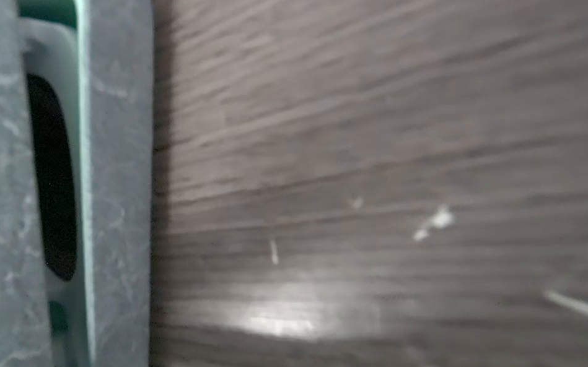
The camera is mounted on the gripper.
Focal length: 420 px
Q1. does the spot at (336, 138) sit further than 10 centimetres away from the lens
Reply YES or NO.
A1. NO.

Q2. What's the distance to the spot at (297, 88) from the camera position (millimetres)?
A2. 70 millimetres.

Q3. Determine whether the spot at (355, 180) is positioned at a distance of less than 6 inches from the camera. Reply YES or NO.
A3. YES.

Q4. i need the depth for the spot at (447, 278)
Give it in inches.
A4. 2.7 inches.

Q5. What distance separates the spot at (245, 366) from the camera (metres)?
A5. 0.090 metres.

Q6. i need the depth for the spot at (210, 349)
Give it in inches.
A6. 3.7 inches.

